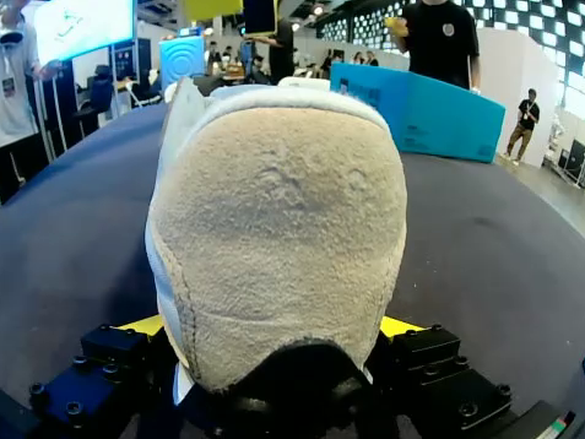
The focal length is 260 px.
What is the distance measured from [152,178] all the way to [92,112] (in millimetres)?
2751

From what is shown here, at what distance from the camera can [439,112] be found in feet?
1.207

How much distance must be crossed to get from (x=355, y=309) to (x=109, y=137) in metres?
0.580

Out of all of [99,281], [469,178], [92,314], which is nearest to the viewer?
[92,314]

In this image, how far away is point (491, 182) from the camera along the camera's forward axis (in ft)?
1.174

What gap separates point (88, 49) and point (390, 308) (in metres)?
2.346

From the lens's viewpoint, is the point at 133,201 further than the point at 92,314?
Yes

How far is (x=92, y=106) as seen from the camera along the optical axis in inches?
83.29

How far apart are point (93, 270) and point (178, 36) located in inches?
139.28

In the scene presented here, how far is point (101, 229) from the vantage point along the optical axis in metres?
0.185

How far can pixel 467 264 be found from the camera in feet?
0.600

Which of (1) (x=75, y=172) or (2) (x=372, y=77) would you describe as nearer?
(1) (x=75, y=172)

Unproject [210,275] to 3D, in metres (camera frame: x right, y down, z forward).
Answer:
(-0.018, 0.013, 0.055)

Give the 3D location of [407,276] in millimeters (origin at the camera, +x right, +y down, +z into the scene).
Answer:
(84, 41, 172)

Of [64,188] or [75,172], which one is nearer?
[64,188]

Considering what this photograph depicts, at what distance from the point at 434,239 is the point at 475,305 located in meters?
0.077

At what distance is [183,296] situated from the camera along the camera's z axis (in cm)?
5.6

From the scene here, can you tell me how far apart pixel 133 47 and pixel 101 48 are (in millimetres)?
3057

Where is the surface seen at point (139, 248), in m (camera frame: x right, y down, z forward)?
(-0.117, 0.022, 0.172)

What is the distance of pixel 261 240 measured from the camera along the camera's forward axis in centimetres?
5.3

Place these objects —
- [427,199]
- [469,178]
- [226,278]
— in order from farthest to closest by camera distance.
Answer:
[469,178], [427,199], [226,278]

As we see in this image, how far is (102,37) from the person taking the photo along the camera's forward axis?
116.3cm

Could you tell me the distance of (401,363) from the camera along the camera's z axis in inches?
2.67
